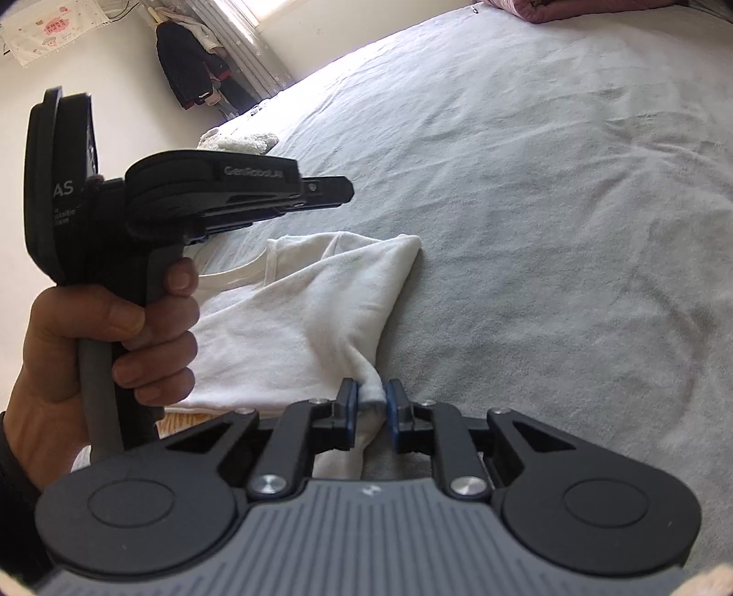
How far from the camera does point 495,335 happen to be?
158 millimetres

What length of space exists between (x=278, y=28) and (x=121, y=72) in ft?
3.884

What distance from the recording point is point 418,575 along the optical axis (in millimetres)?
36

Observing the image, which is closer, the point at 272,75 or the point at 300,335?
the point at 300,335

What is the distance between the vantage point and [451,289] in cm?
18.9

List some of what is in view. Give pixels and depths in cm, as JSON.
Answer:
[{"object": "white shirt", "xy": [293, 321], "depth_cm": 23.0}]

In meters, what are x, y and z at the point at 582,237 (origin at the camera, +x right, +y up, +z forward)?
(0.120, 0.037, 0.161)

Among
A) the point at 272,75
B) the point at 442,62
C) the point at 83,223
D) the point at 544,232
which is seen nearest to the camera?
the point at 83,223

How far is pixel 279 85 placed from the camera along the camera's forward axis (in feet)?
6.747

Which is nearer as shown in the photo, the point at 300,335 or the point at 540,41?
the point at 300,335

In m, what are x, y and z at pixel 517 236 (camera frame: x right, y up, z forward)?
(0.089, 0.040, 0.186)

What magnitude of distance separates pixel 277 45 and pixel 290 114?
1869mm

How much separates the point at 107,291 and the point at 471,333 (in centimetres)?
17.4

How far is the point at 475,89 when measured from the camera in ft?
1.098

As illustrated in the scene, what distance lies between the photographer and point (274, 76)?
2004 millimetres

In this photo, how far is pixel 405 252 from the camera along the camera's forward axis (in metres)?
0.209

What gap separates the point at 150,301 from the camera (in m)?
0.144

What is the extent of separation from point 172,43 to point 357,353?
2.757m
